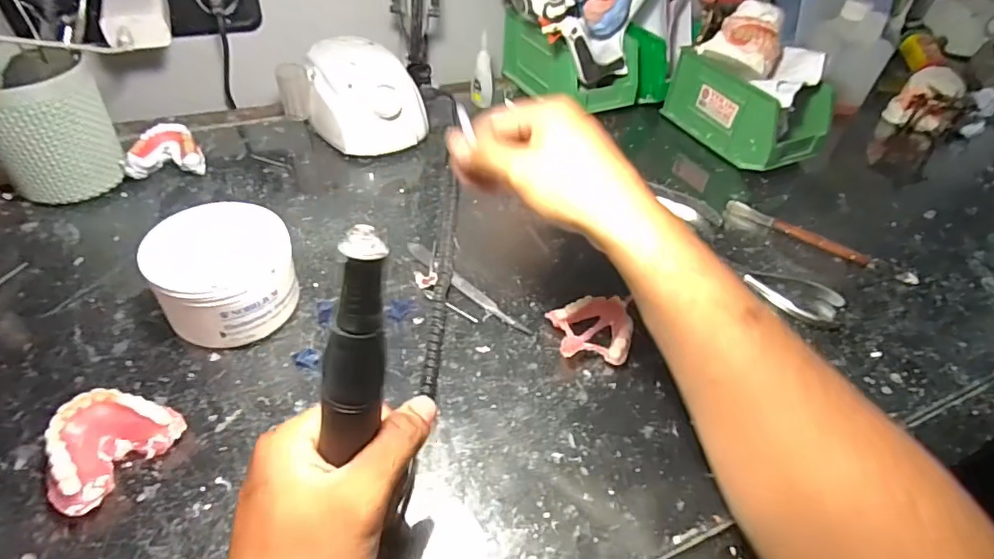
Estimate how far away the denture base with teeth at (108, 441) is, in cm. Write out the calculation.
Opposite edges: (51, 505), (172, 408)
Physical size ≈ 8.9 cm
Size in the image = sqrt((172 - 51)^2 + (505 - 408)^2) = 155 px
Focal length ≈ 530 px
Depth = focal length * physical size / size in the image = 530 * 8.9 / 155 = 30.4 cm
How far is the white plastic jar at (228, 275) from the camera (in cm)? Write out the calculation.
Opposite edges: (139, 268), (296, 269)
Physical size ≈ 11.3 cm
Size in the image = sqrt((296 - 139)^2 + (269 - 268)^2) = 157 px
Depth = focal length * physical size / size in the image = 530 * 11.3 / 157 = 38.1 cm
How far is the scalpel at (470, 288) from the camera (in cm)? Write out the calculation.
Opposite edges: (409, 242), (529, 335)
Physical size ≈ 12.5 cm
Size in the image = sqrt((529 - 409)^2 + (335 - 242)^2) = 152 px
Depth = focal length * physical size / size in the image = 530 * 12.5 / 152 = 43.6 cm
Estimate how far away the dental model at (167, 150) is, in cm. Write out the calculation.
Opposite edges: (120, 162), (205, 157)
Physical size ≈ 8.2 cm
Size in the image = sqrt((205 - 120)^2 + (162 - 157)^2) = 85 px
Depth = focal length * physical size / size in the image = 530 * 8.2 / 85 = 51.1 cm
